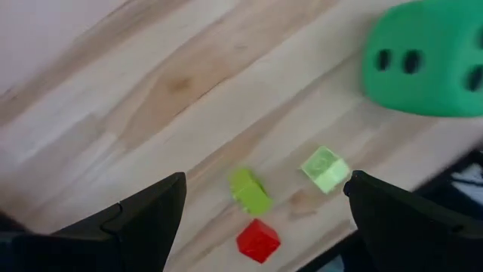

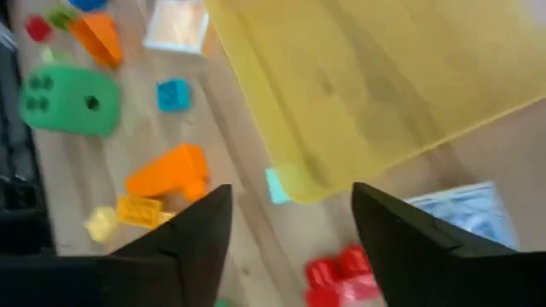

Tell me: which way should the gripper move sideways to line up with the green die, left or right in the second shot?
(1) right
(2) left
2
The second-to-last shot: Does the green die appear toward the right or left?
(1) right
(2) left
1
